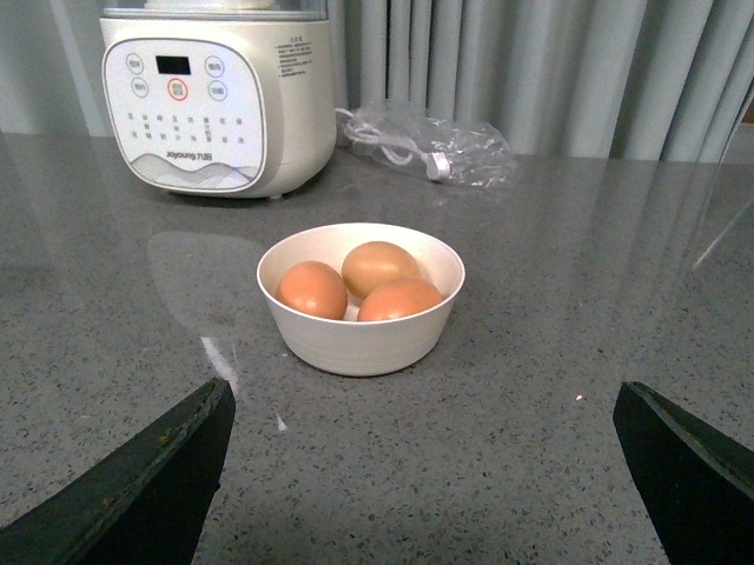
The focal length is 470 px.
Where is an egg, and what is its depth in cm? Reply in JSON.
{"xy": [312, 288], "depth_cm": 26.3}
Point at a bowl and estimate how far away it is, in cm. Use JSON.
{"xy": [351, 347], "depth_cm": 23.6}
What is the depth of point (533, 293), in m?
0.34
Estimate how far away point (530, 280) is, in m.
0.36
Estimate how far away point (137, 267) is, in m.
0.36
